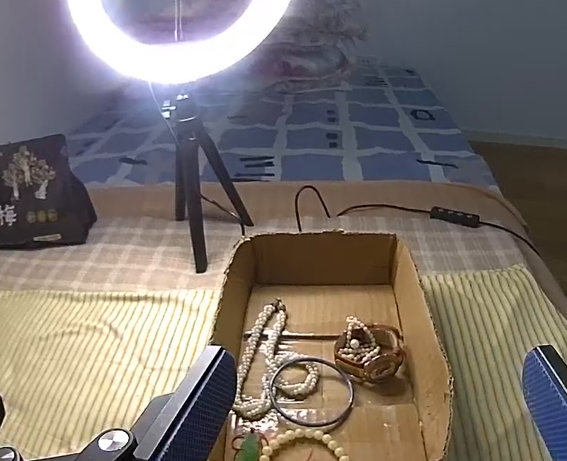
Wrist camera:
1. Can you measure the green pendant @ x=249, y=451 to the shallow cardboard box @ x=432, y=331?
173 millimeters
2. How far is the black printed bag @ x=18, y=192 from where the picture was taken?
Depth: 548 millimeters.
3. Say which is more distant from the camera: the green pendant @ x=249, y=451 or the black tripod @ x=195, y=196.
The farther one is the black tripod.
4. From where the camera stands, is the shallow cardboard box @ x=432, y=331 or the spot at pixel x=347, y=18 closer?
The shallow cardboard box @ x=432, y=331, I think.
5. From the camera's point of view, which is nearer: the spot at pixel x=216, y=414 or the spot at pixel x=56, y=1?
The spot at pixel x=216, y=414, I think.
